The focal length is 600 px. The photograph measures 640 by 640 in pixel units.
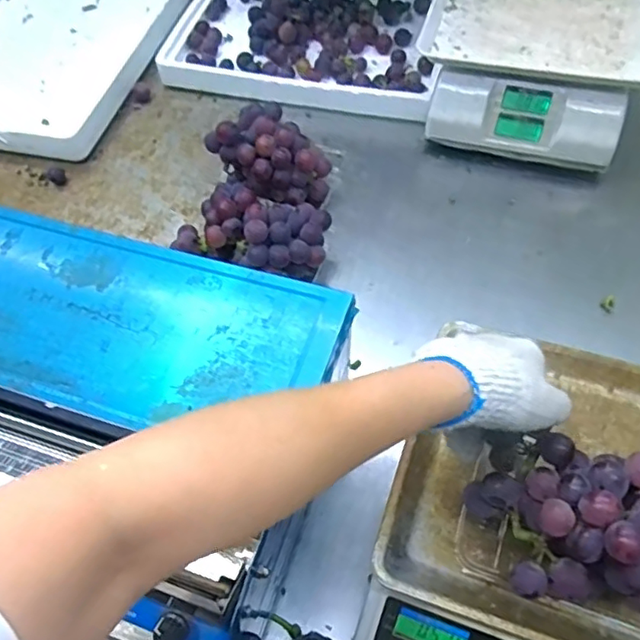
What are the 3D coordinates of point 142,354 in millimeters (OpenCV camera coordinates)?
(-146, 29, 485)

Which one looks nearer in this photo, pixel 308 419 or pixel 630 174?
pixel 308 419

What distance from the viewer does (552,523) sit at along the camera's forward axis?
381mm

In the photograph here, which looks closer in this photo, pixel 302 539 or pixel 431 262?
pixel 302 539

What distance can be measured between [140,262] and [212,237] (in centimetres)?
18.5

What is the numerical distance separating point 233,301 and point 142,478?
0.946 ft

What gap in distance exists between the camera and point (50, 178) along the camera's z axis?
88.1cm

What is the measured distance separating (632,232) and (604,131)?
0.425 ft

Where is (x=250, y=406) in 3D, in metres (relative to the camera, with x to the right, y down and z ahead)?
(-0.033, 0.041, 0.280)

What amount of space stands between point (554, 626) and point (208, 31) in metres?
0.984

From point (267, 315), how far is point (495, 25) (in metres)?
0.567

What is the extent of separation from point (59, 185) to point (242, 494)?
75.6 cm

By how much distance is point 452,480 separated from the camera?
483 mm

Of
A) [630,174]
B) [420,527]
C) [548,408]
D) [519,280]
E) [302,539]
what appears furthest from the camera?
[630,174]

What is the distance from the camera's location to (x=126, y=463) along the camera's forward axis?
23.9 cm

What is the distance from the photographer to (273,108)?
829 millimetres

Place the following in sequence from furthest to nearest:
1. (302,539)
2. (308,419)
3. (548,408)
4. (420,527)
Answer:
(302,539) → (420,527) → (548,408) → (308,419)

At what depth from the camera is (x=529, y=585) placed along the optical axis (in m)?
0.382

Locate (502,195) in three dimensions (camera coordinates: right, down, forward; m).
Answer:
(0.239, -0.162, 0.820)

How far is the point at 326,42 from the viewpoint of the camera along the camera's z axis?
38.70 inches

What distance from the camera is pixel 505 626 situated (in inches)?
16.11

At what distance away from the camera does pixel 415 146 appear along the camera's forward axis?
889 mm

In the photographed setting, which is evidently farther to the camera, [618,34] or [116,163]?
[116,163]
